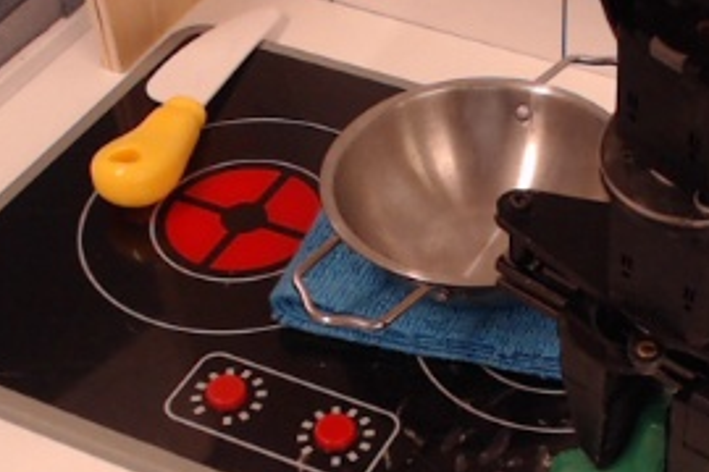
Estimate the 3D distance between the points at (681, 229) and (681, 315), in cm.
3.6
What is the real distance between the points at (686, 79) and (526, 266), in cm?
10.3
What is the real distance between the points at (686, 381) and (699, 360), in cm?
0.7
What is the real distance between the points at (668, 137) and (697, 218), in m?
0.017
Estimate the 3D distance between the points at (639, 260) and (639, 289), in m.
0.009
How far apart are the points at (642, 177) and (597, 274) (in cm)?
4.8
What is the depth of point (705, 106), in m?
0.300
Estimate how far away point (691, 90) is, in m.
0.300
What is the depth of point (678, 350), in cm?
37.7
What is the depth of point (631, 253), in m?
0.347
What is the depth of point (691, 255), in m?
0.334
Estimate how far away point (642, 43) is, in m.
0.303
